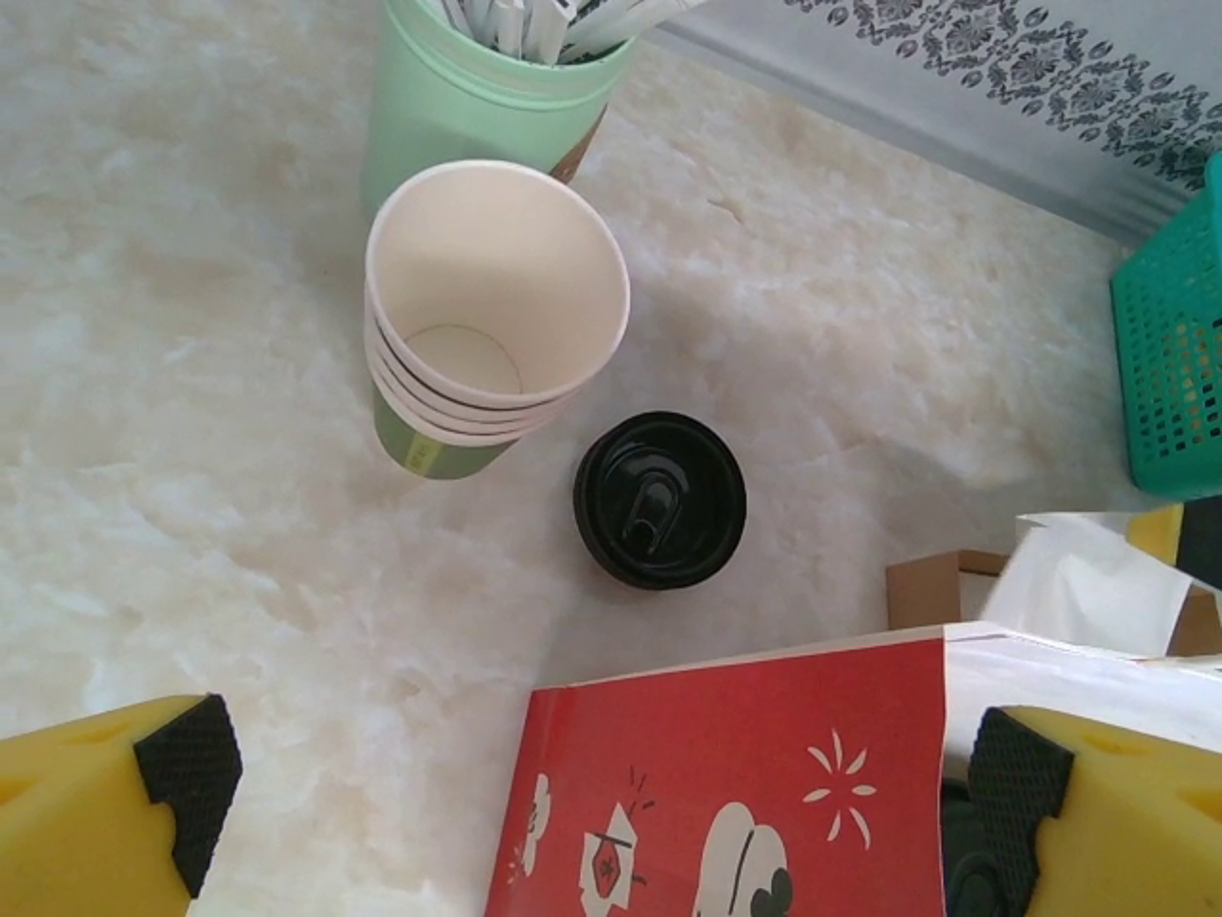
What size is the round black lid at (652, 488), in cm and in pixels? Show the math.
Physical size: about 8.7 cm
Edges: (616, 429), (706, 578)
Apparent size = sqrt((706 - 616)^2 + (578 - 429)^2) = 174 px
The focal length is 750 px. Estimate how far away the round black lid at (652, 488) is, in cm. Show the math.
Depth = focal length * physical size / apparent size = 750 * 8.7 / 174 = 37.5 cm
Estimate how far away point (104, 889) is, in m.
0.072
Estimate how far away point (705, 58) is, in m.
0.549
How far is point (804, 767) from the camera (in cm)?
16.2
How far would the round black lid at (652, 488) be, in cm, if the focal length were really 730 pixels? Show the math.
Depth = focal length * physical size / apparent size = 730 * 8.7 / 174 = 36.5 cm
